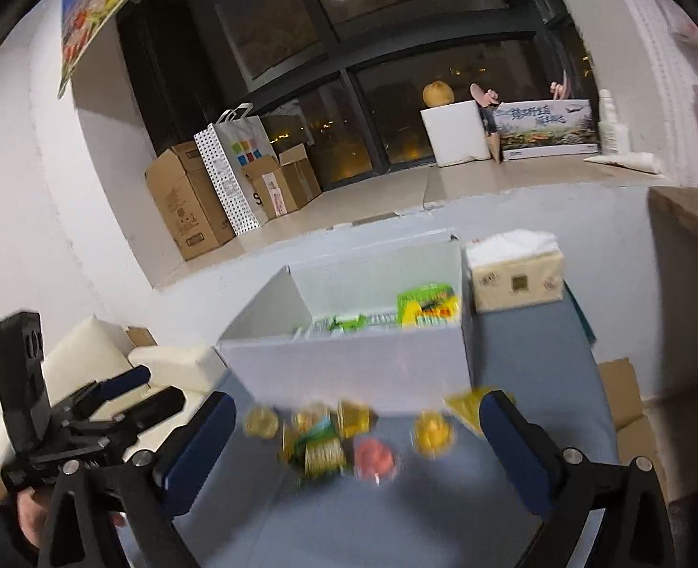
- the green-striped packet at pixel (x=322, y=452) depth: 25 cm
- the blue-grey table at pixel (x=361, y=544) or the surface at (x=142, y=263) farther away: The surface at (x=142, y=263)
- closest to lens, the tissue pack at pixel (x=516, y=275) or the surface at (x=107, y=356): The tissue pack at pixel (x=516, y=275)
- depth of the white box at pixel (x=351, y=365): 27 cm
